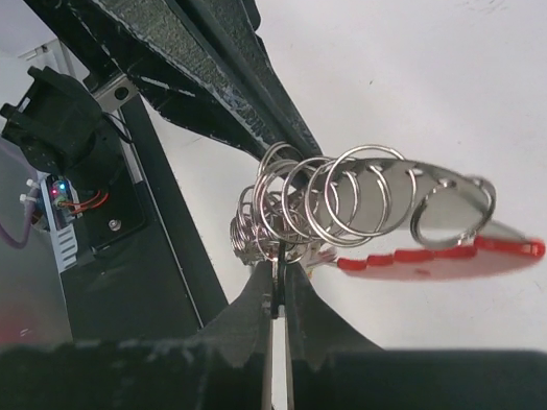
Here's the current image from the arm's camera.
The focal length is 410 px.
Q1. Ranking the point at (372, 203) and the point at (37, 94) by distance from the camera, which comes out farther? Return JSON.
A1. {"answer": "point at (37, 94)"}

Q2. Ranking the point at (315, 101) and the point at (233, 257) by distance from the camera, which comes out farther? Return JSON.
A2. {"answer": "point at (315, 101)"}

Q3. In three-dimensional space, how far apart are the point at (233, 257) and the point at (315, 101)? Answer in inches. A rough figure will do. Return JSON.
A3. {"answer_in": 9}

Q4. Along the viewing direction, how far away is the point at (467, 85)? Answer in inches. A rough figure will do. Return JSON.
A4. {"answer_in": 19}

Q5. Let me check the distance from the point at (89, 165) to the point at (467, 85). Answer in inches. A rough figure will do. Return JSON.
A5. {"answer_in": 18}

Q6. Guess how far the point at (166, 174) is from the lens. Answer in inches. A rough figure will do. Return JSON.
A6. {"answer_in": 20}

Q7. Please tell me the depth of the point at (89, 165) as seen from the camera. Answer in inches. A rough figure will do. Return JSON.
A7. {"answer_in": 18}

